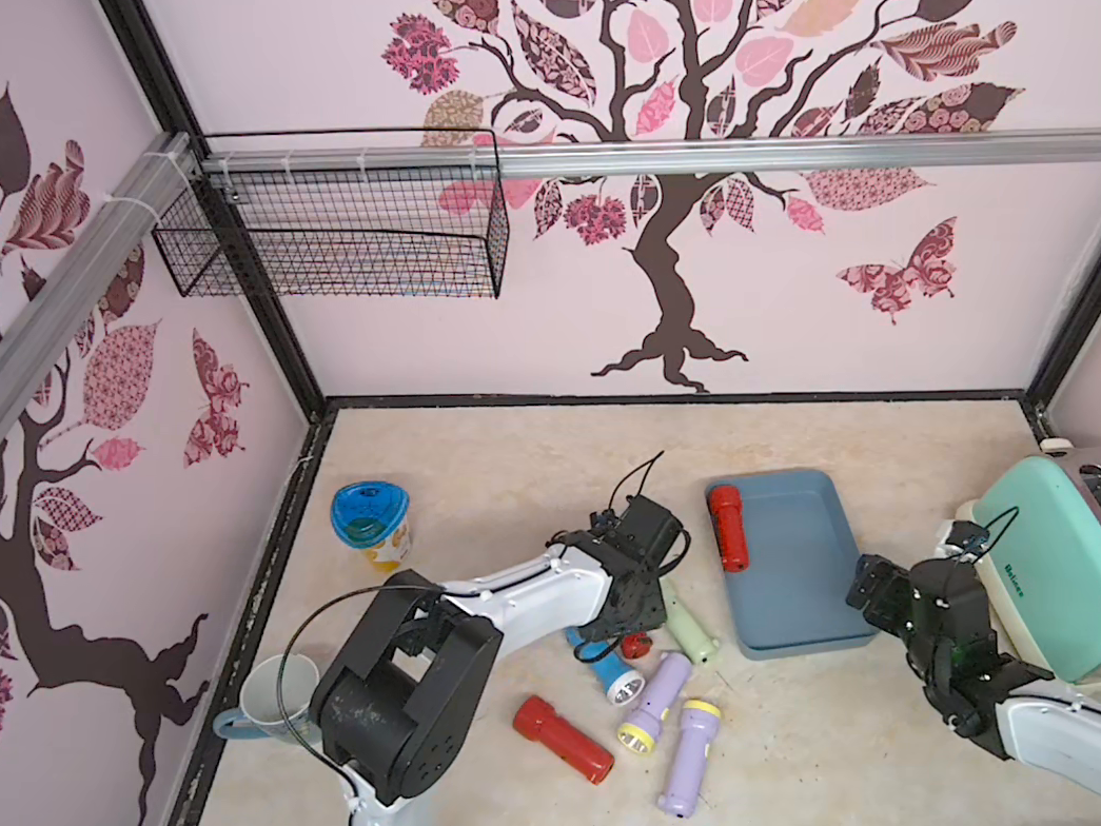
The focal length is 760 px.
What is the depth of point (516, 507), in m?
1.095
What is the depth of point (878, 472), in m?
1.147
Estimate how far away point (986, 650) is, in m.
0.698
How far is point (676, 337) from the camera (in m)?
1.204
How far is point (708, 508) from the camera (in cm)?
106.0
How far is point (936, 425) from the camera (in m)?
1.206
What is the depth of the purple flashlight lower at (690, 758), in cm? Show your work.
Opposite edges: (673, 816), (708, 701)
Actual size ≈ 12.6 cm
Size in pixels = sqrt((708 - 673)^2 + (816 - 701)^2) = 120 px
Depth = focal length * actual size / size in pixels = 760 * 12.6 / 120 = 79.8 cm
